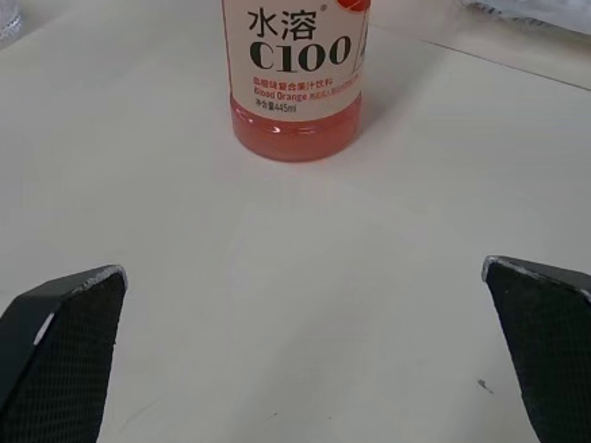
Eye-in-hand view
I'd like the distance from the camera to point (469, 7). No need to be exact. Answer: approx. 34cm
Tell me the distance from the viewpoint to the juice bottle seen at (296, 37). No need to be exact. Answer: approx. 20cm
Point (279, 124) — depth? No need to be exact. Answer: approx. 23cm
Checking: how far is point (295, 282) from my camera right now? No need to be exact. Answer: approx. 20cm
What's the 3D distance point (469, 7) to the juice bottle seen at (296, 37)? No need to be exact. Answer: approx. 19cm
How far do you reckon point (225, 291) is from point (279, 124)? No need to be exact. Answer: approx. 8cm
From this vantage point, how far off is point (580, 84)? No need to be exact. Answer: approx. 29cm
